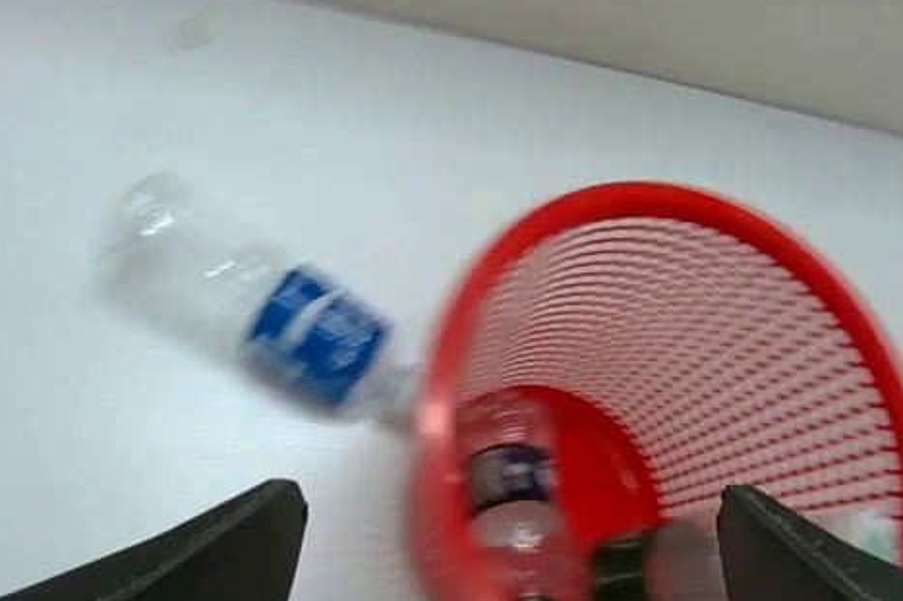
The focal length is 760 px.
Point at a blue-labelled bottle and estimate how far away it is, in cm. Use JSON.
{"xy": [258, 312], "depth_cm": 43.4}
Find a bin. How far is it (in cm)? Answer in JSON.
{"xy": [745, 370], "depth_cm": 46.0}
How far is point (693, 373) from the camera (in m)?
0.487
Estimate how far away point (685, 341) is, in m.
0.474
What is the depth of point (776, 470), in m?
0.462
